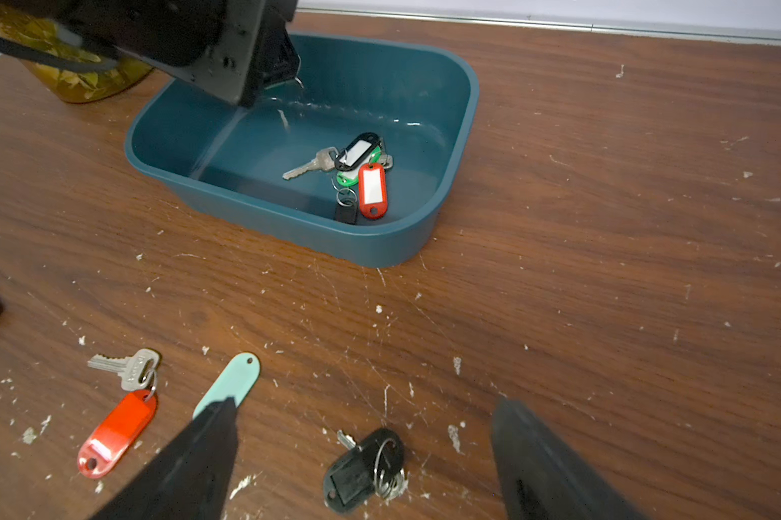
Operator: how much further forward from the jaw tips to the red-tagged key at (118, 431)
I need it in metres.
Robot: 0.072 m.
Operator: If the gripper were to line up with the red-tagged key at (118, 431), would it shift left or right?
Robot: Left.
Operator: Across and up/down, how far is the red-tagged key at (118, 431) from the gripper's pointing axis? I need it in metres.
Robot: Left by 0.144 m; down by 0.113 m.
